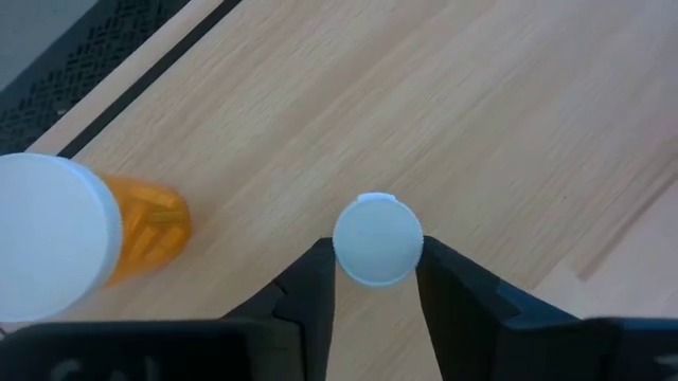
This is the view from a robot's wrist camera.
To be in line with the white cap at 59,211, the fingertips should slide 8.5cm to the left.
Measured in the wrist cam image, the white cap at 59,211's vertical distance from the end effector's aim line is 2.0cm up.
